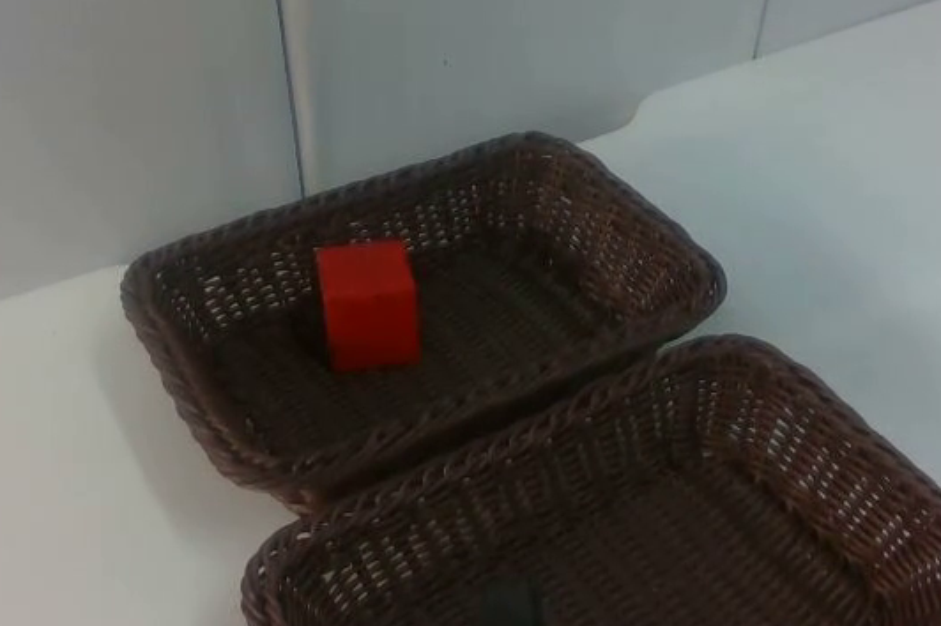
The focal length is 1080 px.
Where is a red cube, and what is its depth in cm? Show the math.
Position in the image: (368, 303)
Opposite edges: (362, 243), (377, 366)
Apparent size = sqrt((377 - 362)^2 + (366 - 243)^2) = 124 px
Physical size: about 6.8 cm
Distance from the camera = focal length * physical size / apparent size = 1080 * 6.8 / 124 = 59.2 cm
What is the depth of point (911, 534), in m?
0.490
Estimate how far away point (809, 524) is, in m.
0.533
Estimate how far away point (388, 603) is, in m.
0.497
